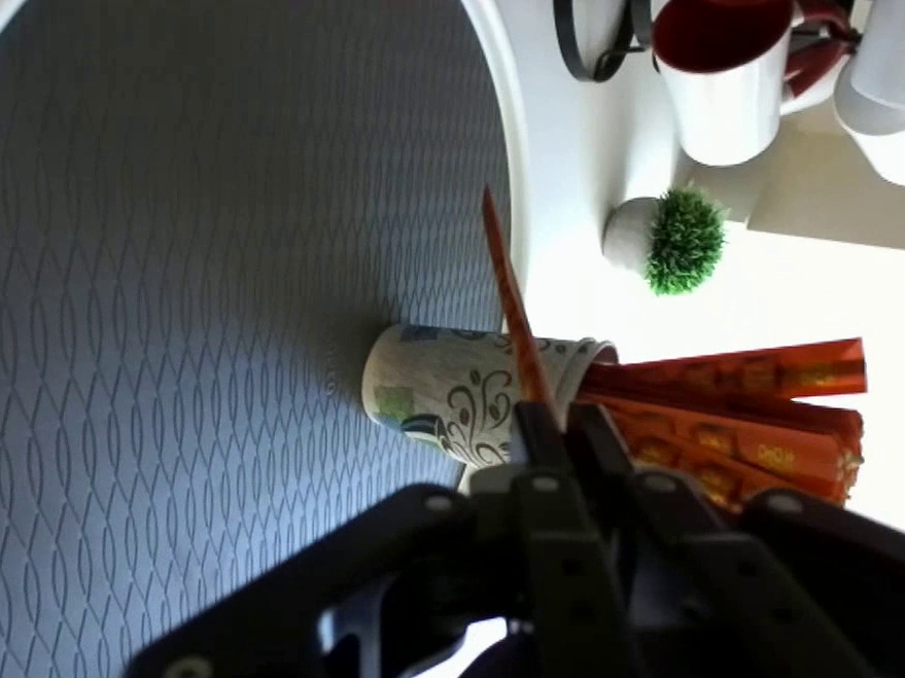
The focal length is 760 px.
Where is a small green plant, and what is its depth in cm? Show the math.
Position in the image: (689, 217)
Opposite edges: (679, 293), (693, 189)
Apparent span = sqrt((693 - 679)^2 + (293 - 189)^2) = 105 px
Actual span ≈ 10.8 cm
Distance = focal length * actual span / apparent span = 760 * 10.8 / 105 = 78.2 cm
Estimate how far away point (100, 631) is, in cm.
29.5
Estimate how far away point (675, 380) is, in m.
0.35
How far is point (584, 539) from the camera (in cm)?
10.4
